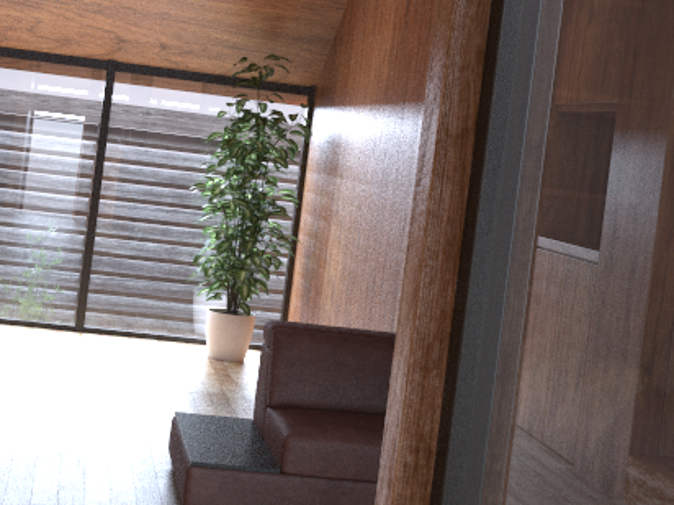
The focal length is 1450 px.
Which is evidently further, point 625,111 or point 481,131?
point 481,131

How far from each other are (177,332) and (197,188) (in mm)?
1045

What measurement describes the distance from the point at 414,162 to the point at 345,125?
1.61 metres

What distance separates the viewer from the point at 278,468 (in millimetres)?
4635

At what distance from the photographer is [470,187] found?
2.06 m

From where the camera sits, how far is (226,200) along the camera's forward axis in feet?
26.0

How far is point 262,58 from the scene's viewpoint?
8126 mm

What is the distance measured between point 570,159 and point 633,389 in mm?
357

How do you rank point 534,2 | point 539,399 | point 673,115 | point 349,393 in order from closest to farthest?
1. point 673,115
2. point 539,399
3. point 534,2
4. point 349,393

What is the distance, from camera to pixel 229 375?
7.45m

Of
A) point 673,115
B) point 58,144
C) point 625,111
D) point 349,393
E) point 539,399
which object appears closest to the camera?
point 673,115

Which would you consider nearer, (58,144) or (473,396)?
(473,396)

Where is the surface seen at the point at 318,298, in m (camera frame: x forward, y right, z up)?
(7.54, -0.10, -0.23)

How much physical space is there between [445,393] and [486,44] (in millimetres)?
496

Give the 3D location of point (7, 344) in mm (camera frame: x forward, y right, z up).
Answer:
(7528, -1708, -472)

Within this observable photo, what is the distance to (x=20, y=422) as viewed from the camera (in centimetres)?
569

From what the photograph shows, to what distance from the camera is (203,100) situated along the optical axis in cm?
830

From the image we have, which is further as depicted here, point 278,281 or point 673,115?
point 278,281

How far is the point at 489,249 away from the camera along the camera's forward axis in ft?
6.61

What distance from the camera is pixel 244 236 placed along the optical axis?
779 centimetres

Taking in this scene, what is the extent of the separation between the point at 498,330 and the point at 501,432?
14 centimetres

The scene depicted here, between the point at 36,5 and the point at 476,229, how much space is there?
611 centimetres

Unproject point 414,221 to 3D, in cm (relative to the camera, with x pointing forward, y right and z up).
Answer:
(213, 11, 5)
